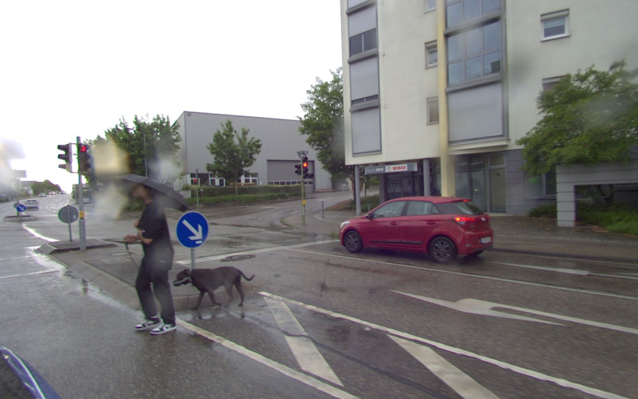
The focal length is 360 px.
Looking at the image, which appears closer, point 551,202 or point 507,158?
point 551,202

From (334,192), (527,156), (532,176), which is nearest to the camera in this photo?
(527,156)

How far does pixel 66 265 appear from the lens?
346 inches

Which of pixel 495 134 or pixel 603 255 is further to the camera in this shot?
pixel 495 134

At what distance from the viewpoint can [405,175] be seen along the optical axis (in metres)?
22.4

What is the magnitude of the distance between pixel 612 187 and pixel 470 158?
6.30m

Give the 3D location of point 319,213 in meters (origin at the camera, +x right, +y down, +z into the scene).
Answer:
(0.04, 0.96, 25.17)

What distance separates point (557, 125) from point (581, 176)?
4229 millimetres

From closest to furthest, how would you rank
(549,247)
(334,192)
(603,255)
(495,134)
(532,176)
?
(603,255) < (549,247) < (532,176) < (495,134) < (334,192)

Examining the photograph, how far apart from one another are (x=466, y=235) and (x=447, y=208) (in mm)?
665

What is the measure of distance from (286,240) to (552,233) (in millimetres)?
8793

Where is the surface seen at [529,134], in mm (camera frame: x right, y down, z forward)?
(9238, -2752, 15891)

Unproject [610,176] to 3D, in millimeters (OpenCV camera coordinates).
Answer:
(9331, -710, 11600)

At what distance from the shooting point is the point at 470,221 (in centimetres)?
767

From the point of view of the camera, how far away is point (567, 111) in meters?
12.5

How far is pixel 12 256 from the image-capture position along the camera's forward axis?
10.8m

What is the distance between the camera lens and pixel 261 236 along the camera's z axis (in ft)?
49.3

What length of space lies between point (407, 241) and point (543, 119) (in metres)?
11.4

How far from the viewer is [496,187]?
18.9 meters

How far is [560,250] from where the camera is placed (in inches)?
345

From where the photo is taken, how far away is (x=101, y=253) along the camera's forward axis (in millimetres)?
10621

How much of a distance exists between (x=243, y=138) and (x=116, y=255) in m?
32.3

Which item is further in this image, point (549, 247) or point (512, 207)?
point (512, 207)
